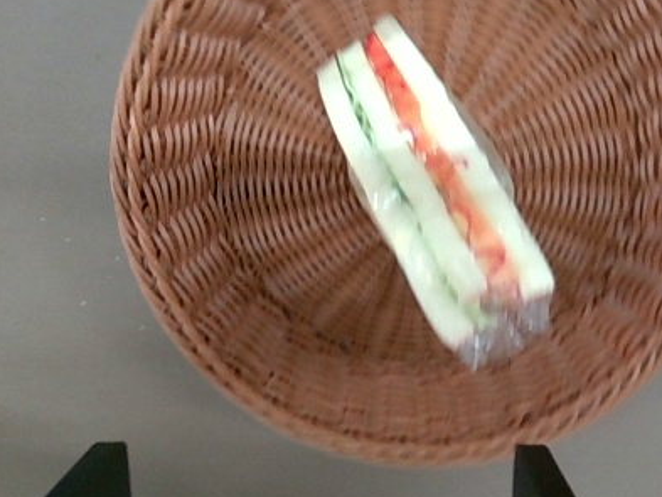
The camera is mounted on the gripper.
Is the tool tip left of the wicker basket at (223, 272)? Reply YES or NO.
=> NO
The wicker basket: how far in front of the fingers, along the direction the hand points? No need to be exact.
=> 19 cm
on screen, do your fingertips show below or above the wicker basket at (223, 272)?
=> below
